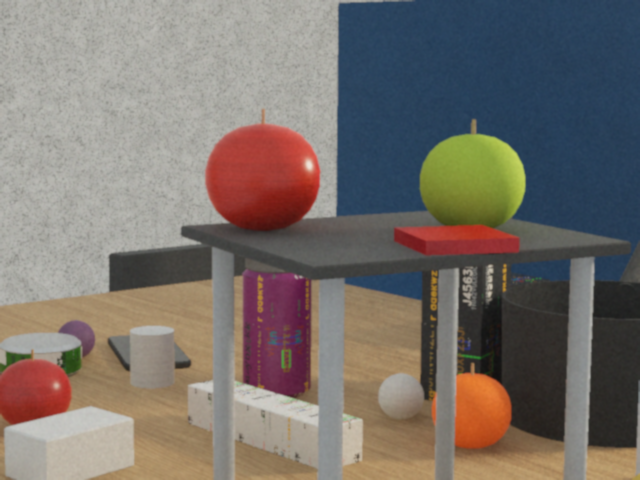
| width of the ball at (401, 396) in scene | 0.04 metres |
| the can at (44, 348) z distance from camera | 1.39 metres |
| lens-to-jar distance | 1.31 metres |
